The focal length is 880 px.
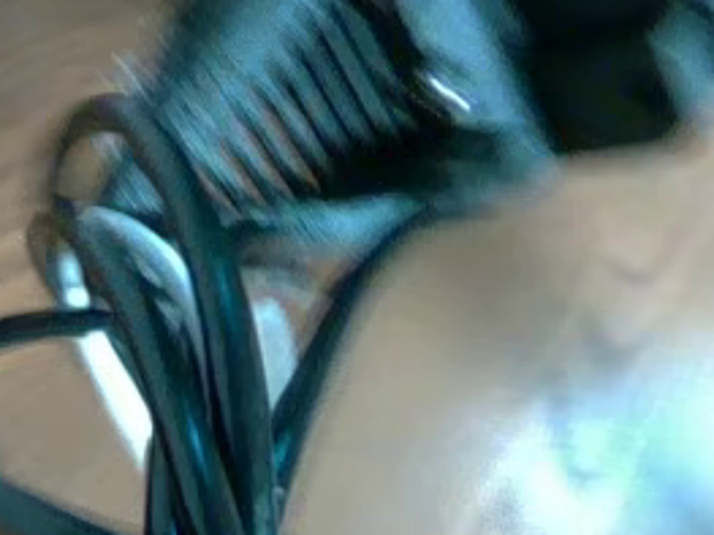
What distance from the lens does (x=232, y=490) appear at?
0.082 metres

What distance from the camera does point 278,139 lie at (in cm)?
14.5

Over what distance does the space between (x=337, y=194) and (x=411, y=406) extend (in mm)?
246

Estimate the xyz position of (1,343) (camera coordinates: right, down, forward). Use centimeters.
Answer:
(-11.2, 2.4, 26.4)

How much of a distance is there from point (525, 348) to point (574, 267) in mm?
95

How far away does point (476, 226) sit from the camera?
1.608ft

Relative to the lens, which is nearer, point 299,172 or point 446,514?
point 299,172

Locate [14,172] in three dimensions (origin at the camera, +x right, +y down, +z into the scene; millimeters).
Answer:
(-120, -34, 297)

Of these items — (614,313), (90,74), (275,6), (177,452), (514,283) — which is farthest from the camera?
(614,313)

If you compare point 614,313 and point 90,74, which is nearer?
point 90,74

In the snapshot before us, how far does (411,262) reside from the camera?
0.433m

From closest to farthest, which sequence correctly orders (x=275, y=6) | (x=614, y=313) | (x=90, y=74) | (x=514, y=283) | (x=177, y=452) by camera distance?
1. (x=177, y=452)
2. (x=275, y=6)
3. (x=90, y=74)
4. (x=514, y=283)
5. (x=614, y=313)

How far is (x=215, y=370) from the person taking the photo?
0.293ft

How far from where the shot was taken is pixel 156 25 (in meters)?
0.387

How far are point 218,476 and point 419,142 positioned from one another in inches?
3.25

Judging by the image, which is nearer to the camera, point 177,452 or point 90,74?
point 177,452

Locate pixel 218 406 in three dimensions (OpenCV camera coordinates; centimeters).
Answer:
(-1.4, 1.4, 8.7)

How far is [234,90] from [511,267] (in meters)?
0.375

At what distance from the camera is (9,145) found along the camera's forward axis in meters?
0.302

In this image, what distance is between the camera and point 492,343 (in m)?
0.448

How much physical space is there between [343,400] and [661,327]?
0.295 meters

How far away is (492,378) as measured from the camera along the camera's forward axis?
43.3 cm

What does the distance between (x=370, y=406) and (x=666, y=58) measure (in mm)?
245
